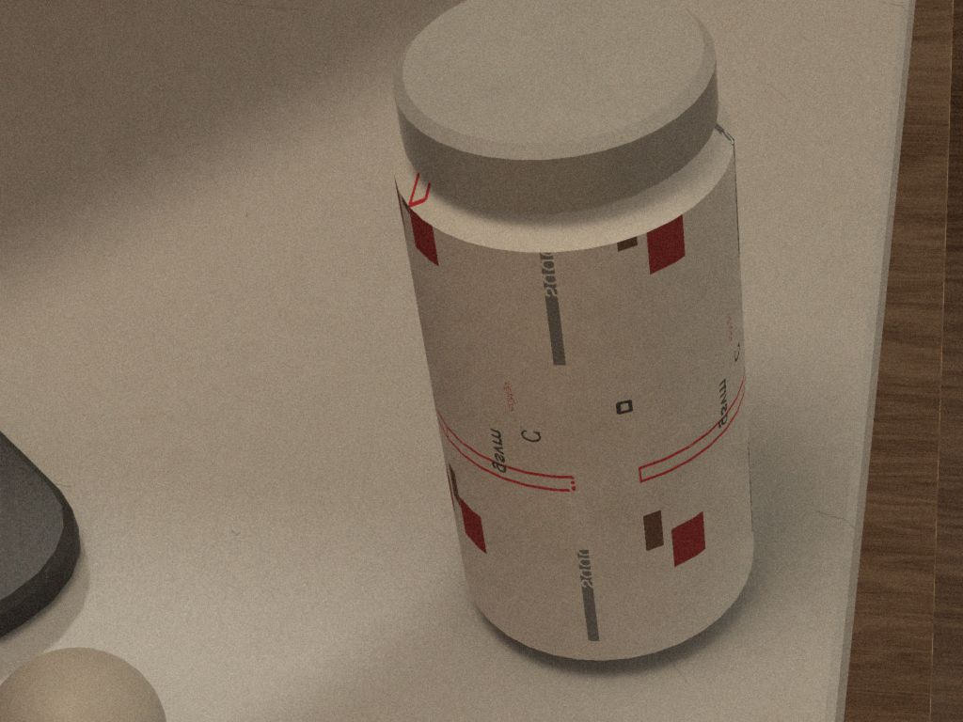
The range from the camera to point (x=612, y=211) is 36.8 centimetres.
Comparing how far point (x=720, y=540) and point (x=450, y=143) are from the camera, the nearer is point (x=450, y=143).
In this image, the depth of point (x=467, y=149) is roughly 36.2 centimetres.
The z-distance from the camera to the jar at (x=581, y=315) is 37.7 centimetres.
The camera sees point (x=517, y=159) at a depth of 35.9 centimetres.
